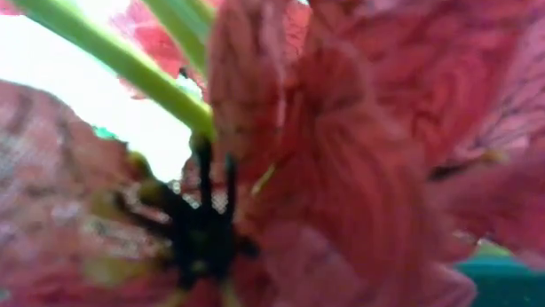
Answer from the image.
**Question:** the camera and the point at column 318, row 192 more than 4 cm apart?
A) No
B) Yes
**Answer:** B

